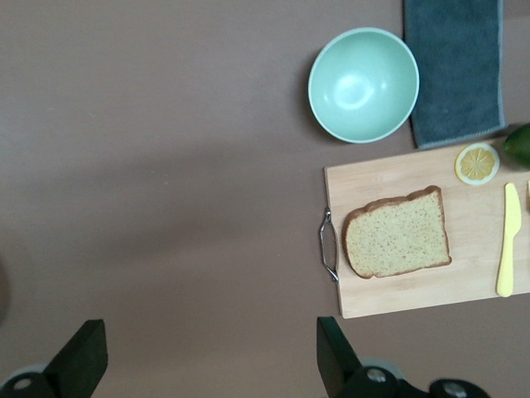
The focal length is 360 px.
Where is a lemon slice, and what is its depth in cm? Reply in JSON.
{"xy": [476, 163], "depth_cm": 48.9}
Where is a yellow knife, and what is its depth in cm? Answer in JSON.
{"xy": [508, 238], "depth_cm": 51.4}
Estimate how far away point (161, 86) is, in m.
0.484
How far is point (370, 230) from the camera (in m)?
0.503
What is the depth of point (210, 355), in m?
0.573
